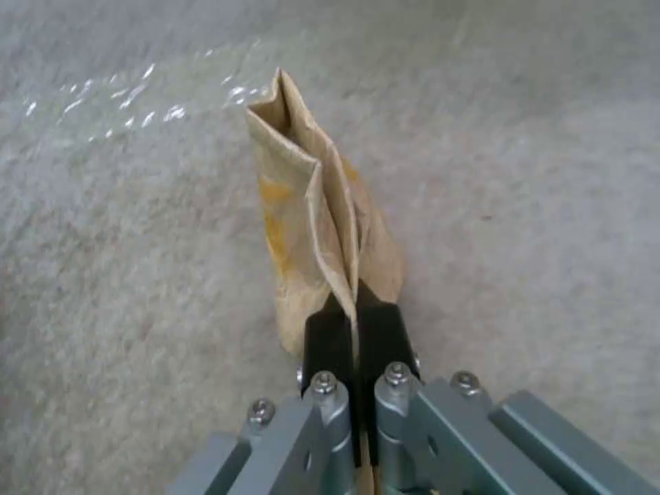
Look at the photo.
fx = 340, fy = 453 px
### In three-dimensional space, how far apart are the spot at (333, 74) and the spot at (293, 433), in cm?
Around 17.7 cm.

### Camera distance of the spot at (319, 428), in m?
The depth is 0.078 m.

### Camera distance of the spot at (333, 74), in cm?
About 21.0 cm from the camera.

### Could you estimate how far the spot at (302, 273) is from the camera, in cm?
Approximately 12.9 cm.

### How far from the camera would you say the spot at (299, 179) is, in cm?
11.8 cm, roughly.

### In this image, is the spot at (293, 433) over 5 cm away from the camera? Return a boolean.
true

